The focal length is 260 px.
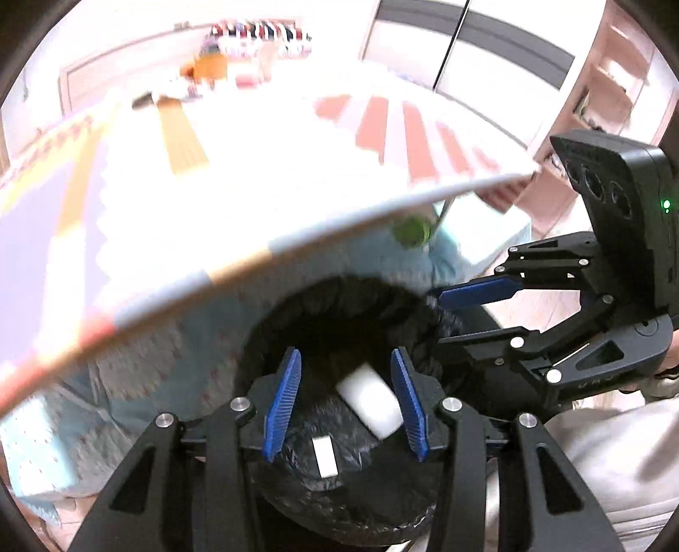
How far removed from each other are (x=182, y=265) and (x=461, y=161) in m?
0.234

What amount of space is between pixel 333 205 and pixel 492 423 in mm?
116

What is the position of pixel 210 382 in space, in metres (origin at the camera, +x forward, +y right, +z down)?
(0.297, -0.173, 0.138)

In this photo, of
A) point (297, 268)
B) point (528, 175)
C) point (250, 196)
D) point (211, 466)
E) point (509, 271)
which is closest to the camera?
point (211, 466)

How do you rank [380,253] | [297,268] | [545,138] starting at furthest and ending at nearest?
[545,138] > [380,253] > [297,268]

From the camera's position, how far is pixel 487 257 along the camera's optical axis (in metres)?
0.598

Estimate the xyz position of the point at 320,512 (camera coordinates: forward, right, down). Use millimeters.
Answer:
(143, -16, 185)

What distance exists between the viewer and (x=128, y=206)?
0.341 feet

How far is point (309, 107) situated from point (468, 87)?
5.912 feet

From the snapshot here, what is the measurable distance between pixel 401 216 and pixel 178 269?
0.387 feet

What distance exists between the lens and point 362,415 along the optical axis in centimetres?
31.2

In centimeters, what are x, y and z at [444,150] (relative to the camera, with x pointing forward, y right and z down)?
(21.4, 9.8, -12.0)

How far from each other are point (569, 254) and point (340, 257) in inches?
13.99

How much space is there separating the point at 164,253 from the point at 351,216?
86 millimetres

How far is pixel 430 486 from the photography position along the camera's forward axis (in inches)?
6.99

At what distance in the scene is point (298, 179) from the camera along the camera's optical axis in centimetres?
13.6

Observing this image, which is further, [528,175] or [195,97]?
[528,175]

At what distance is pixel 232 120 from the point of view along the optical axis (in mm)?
172

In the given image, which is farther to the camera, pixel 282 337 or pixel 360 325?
pixel 360 325

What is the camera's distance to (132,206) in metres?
0.104

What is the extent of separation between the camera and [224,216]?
11.0cm

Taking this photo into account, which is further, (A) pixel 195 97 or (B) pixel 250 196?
(A) pixel 195 97

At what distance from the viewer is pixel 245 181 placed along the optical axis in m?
0.127
